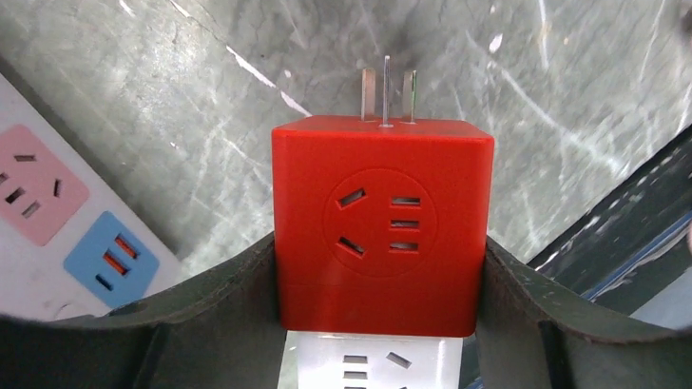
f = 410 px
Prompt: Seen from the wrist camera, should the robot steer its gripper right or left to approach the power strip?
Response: Left.

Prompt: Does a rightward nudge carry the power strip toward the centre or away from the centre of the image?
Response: Toward the centre.

